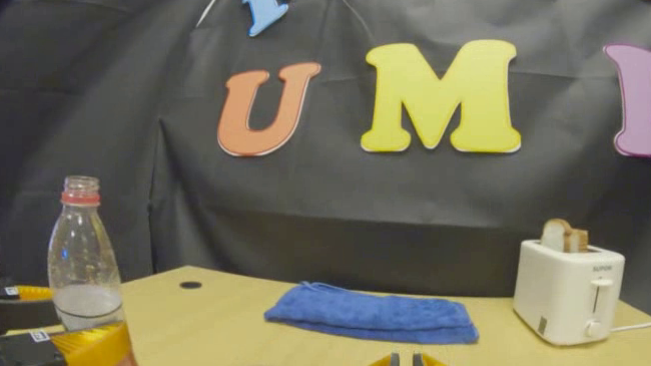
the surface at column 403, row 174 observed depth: 0.68m
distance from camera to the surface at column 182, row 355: 0.36m
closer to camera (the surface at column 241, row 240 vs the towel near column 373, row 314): The towel near column 373, row 314
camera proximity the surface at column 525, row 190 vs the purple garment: Purple garment not visible
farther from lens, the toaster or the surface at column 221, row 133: The surface at column 221, row 133
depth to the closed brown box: Not in view
